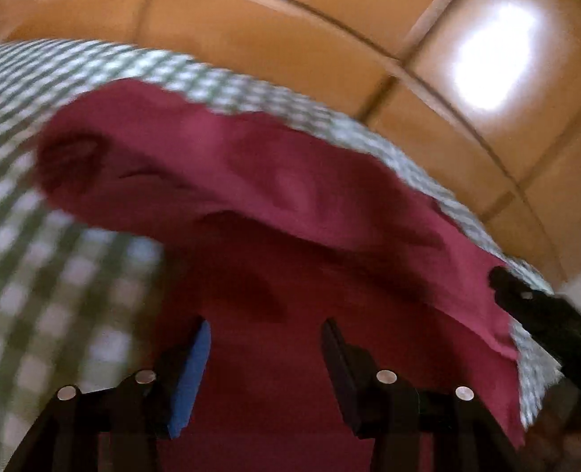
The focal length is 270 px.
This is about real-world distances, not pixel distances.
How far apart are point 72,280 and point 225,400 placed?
0.098 m

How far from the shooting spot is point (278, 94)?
332 millimetres

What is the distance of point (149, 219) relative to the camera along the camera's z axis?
14.4 cm

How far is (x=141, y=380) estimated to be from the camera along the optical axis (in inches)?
2.58

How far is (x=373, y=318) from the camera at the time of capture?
0.597 feet

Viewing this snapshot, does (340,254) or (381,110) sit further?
(381,110)

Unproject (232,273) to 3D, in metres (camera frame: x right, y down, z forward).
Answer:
(-0.034, 0.022, 0.157)

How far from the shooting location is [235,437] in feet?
0.324

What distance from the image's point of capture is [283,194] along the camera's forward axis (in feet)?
0.603

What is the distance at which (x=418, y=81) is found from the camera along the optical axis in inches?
13.66

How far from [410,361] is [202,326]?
0.492 ft

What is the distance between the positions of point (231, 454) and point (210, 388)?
3.4cm

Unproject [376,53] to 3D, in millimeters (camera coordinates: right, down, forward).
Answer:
(130, -267, 323)

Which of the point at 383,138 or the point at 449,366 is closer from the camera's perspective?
the point at 449,366

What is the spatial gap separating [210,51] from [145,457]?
0.427 m

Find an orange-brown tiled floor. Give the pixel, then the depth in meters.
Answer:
(266, 25), 0.297 meters

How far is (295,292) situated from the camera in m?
0.167

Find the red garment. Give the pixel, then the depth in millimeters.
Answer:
(266, 208), 178 millimeters

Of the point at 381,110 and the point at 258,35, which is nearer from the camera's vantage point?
the point at 258,35
